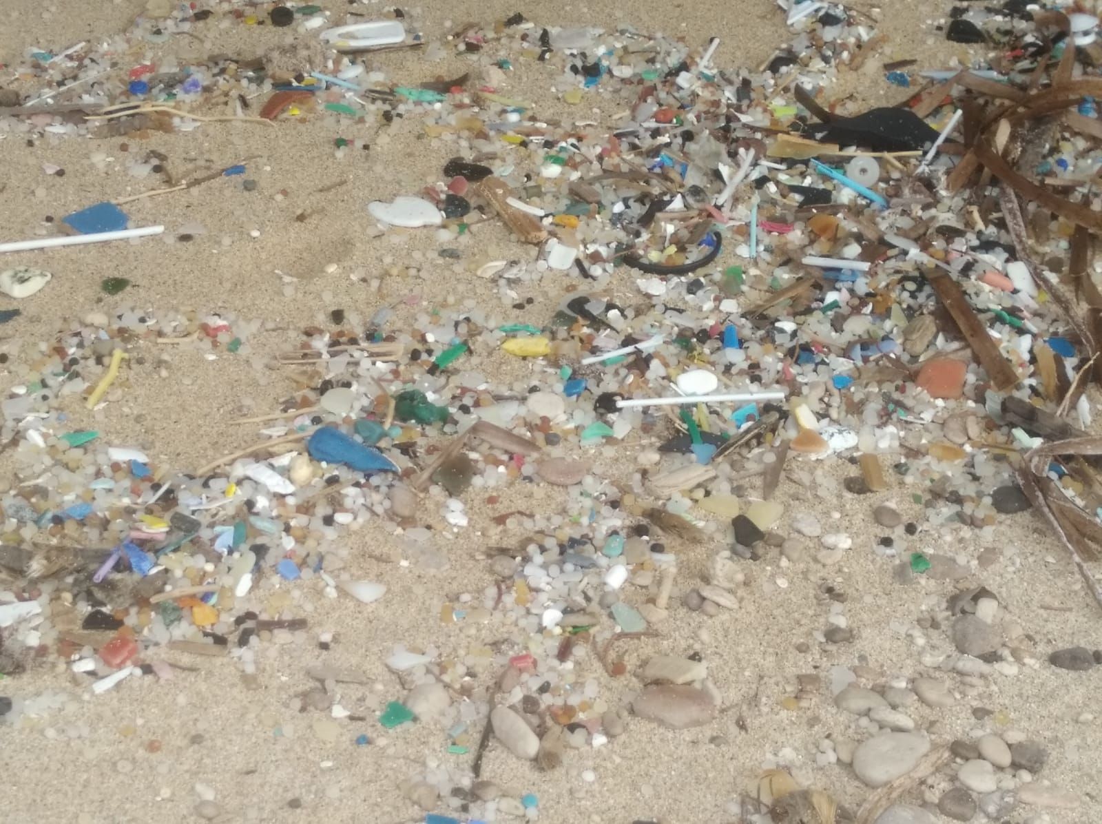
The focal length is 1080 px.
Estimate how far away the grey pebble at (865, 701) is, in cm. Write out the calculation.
Edge pixels: (840, 691), (889, 706)
Physical size: about 8.8 cm
Apparent size = sqrt((889 - 840)^2 + (706 - 691)^2) = 51 px
Distance from the camera = focal length * physical size / apparent size = 1080 * 8.8 / 51 = 186.4 cm
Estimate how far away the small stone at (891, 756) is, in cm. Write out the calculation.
Edge pixels: (856, 776), (925, 736)
Physical size: about 13.3 cm
Apparent size = sqrt((925 - 856)^2 + (776 - 736)^2) = 80 px
Distance from the camera = focal length * physical size / apparent size = 1080 * 13.3 / 80 = 179.6 cm
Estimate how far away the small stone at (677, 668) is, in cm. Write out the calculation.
Edge pixels: (641, 668), (706, 671)
Physical size: about 11.5 cm
Apparent size = sqrt((706 - 641)^2 + (671 - 668)^2) = 65 px
Distance from the camera = focal length * physical size / apparent size = 1080 * 11.5 / 65 = 191.1 cm
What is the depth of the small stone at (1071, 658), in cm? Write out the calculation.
Edge pixels: (1048, 658), (1100, 658)
Physical size: about 9.2 cm
Apparent size = 1100 - 1048 = 52 px
Distance from the camera = focal length * physical size / apparent size = 1080 * 9.2 / 52 = 191.1 cm
